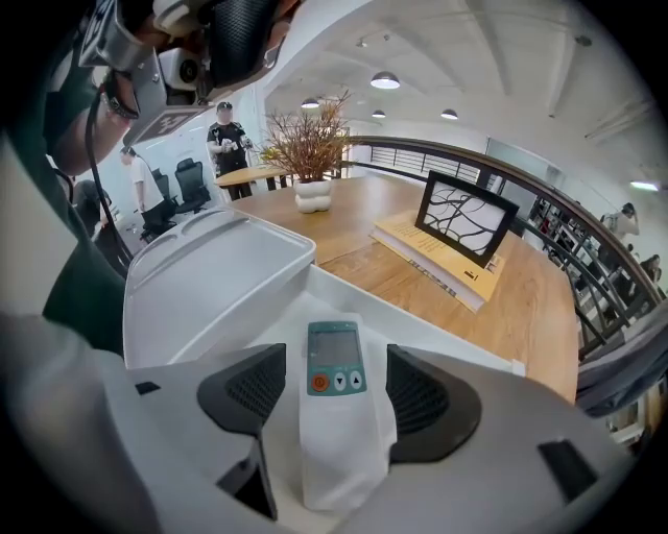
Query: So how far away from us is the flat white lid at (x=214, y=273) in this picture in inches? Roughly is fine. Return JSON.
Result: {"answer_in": 5}
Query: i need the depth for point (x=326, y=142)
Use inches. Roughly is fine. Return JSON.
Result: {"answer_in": 11}
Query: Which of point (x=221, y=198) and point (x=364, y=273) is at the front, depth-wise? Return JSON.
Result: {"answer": "point (x=364, y=273)"}
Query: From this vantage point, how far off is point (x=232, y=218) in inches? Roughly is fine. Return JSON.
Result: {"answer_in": 8}
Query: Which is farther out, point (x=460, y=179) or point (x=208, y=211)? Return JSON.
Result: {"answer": "point (x=208, y=211)"}
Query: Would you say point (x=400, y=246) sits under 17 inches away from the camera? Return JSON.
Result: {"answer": true}
